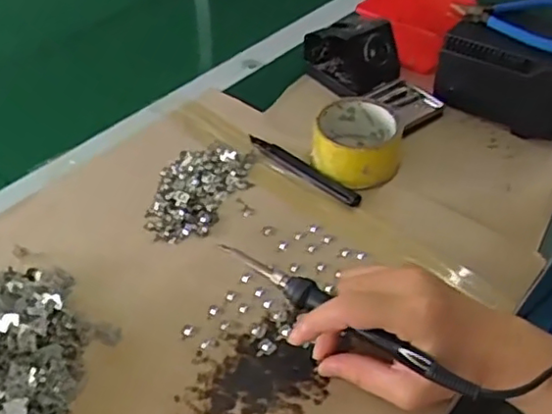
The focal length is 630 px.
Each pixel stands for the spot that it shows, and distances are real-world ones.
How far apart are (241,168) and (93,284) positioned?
187 millimetres

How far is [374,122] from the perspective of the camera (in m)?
0.64

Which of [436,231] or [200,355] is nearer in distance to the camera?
[200,355]

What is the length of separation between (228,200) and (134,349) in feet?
0.57

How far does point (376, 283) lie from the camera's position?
0.43 metres

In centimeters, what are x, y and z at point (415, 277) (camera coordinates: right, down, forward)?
(9.4, 4.7, 42.3)

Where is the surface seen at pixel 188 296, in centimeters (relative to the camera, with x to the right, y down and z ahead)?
(-7.1, 7.3, 51.8)

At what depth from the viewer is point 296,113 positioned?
2.234 ft

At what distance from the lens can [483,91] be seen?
661 millimetres

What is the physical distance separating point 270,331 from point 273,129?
25.2cm

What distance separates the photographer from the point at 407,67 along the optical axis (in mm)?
749

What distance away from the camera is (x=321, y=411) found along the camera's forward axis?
17.51 inches

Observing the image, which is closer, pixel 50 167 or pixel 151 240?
pixel 151 240

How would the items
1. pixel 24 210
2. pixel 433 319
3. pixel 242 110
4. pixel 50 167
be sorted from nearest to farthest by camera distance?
1. pixel 433 319
2. pixel 24 210
3. pixel 50 167
4. pixel 242 110

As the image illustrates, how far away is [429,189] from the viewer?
1.976ft

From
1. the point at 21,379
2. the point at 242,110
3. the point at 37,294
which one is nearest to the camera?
the point at 21,379

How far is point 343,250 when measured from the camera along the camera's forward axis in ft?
1.80

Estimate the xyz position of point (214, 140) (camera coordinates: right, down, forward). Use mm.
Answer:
(-64, -69, 662)

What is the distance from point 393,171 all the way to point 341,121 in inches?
3.11

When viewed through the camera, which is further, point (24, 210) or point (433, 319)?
point (24, 210)

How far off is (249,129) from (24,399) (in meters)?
0.35

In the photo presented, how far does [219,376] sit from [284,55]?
0.44 m

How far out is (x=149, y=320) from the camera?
19.87 inches
